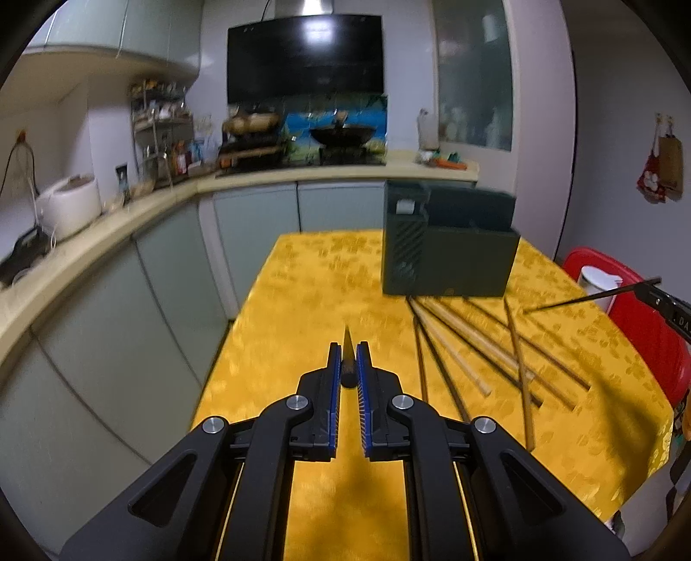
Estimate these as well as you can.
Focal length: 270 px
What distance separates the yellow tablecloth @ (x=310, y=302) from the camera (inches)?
Around 15.6 in.
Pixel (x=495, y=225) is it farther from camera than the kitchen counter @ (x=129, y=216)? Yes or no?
No.
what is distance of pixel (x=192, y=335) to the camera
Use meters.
Around 0.927 m.
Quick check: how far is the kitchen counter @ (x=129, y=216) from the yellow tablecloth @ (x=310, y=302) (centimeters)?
Around 67.8 cm.
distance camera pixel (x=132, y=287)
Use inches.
Around 22.7 in.
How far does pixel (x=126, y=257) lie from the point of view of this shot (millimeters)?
Around 548 mm.
